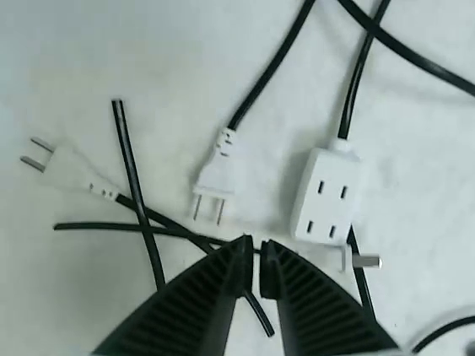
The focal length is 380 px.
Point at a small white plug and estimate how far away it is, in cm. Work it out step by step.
Location: (218, 176)
Edges: (202, 170), (235, 184)
Span in pixels = √((235 - 202)² + (184 - 170)²) = 36 px
Physical span ≈ 1.9 cm
Depth = focal length × physical span / span in pixels = 380 × 1.9 / 36 = 20.1 cm
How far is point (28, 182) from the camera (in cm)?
20.9
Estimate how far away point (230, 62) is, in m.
0.191
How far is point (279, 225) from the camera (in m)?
0.212
